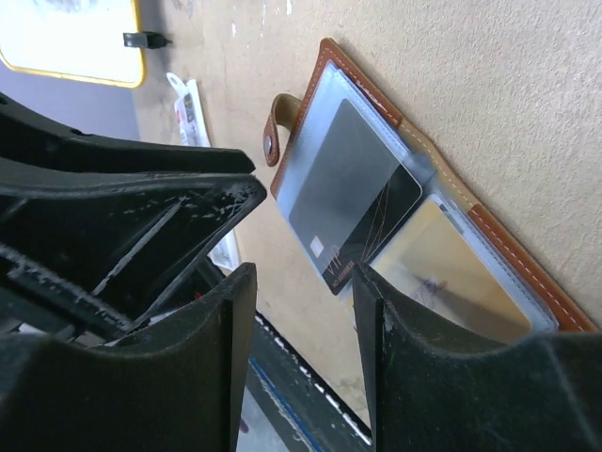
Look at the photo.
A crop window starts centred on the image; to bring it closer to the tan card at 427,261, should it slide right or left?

Right.

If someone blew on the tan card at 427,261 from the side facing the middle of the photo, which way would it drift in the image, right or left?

Right.

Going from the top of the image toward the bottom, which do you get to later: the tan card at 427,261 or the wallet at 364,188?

The tan card.

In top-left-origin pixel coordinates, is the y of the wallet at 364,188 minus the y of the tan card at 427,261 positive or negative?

Negative.

